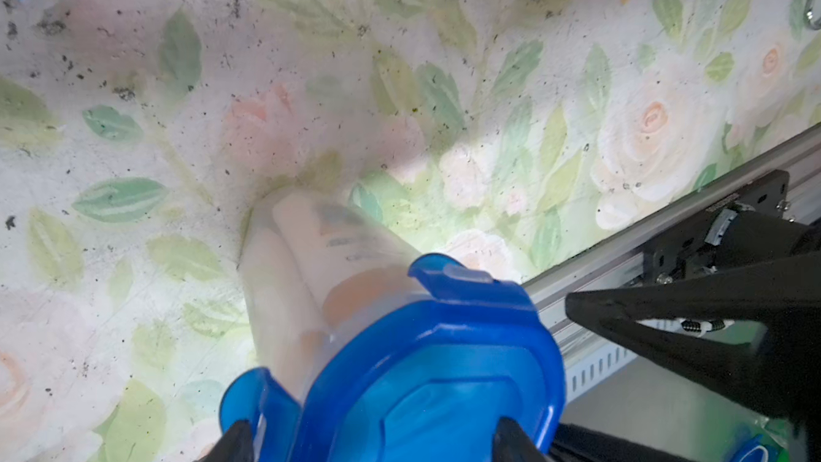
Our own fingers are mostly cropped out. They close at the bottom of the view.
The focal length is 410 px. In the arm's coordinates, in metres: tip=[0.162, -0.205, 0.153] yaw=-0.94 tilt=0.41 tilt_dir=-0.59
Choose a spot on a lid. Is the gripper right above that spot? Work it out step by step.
Lid: pixel (414, 427)
Spot straight below the gripper: (370, 426)
Offset right in the image ≈ 0.012 m
Offset up in the image ≈ -0.007 m
Image right, in the arm's axes = (cos(yaw), sin(yaw)) = (cos(-0.94), sin(-0.94)) = (0.590, -0.808)
Image up, in the arm's axes = (-sin(yaw), cos(yaw)) = (0.808, 0.590)
Move = offset right × image right + offset up × image up = 0.012 × (0.590, -0.808) + (-0.007) × (0.808, 0.590) = (0.001, -0.014) m
New position = tip + move = (0.162, -0.205) + (0.001, -0.014) = (0.163, -0.219) m
Distance to move = √(0.001² + (-0.014)²) = 0.014 m
Lined up (within 0.02 m)? 0.014 < 0.02, so yes
